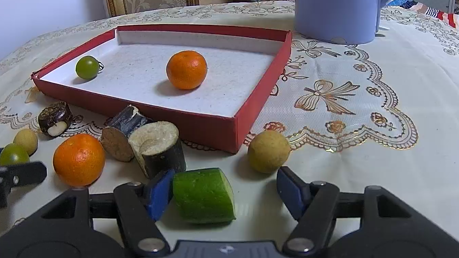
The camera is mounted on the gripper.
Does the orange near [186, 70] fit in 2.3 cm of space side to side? No.
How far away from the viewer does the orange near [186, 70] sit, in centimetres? 25.0 cm.
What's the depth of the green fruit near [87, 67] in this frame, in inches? 12.2 in.
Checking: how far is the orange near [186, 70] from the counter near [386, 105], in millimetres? 206 mm.
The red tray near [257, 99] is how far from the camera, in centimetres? 20.9 cm.
